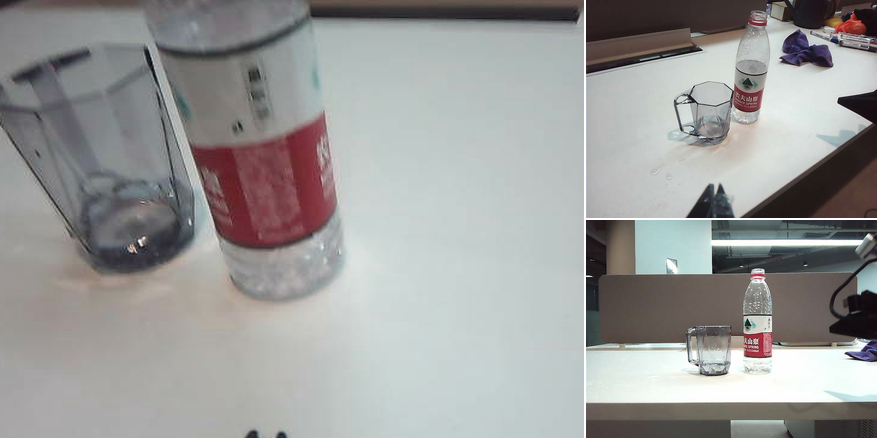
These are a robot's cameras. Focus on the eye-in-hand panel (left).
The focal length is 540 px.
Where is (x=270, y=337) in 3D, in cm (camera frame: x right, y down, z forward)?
(-1.0, 5.6, 25.5)

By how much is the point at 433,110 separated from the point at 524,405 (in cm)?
25.9

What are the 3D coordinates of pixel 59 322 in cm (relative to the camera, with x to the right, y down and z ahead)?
(-12.0, 5.4, 28.9)

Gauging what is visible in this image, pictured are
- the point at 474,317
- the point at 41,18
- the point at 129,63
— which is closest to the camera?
the point at 474,317

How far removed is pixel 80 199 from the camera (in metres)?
0.280

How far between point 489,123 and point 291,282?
20.8 centimetres

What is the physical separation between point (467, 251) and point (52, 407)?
0.211 m

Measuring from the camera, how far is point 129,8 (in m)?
0.810

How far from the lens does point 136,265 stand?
12.19 inches

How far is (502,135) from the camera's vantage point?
1.206 feet

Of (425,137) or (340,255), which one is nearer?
(340,255)

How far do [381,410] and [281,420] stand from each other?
40 mm

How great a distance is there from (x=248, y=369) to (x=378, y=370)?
5.8 cm

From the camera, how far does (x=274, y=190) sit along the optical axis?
0.237 metres

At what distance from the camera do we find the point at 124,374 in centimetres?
25.3

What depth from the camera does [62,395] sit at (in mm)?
248

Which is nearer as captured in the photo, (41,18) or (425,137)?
(425,137)

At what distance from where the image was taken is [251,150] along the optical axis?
22.5 cm

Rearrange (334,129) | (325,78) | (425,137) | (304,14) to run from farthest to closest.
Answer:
(325,78)
(334,129)
(425,137)
(304,14)

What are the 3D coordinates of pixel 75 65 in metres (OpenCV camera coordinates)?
(-0.117, -0.083, 0.307)

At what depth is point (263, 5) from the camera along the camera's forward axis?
0.196 meters

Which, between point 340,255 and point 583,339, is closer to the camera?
point 583,339

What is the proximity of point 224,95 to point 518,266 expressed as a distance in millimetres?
163
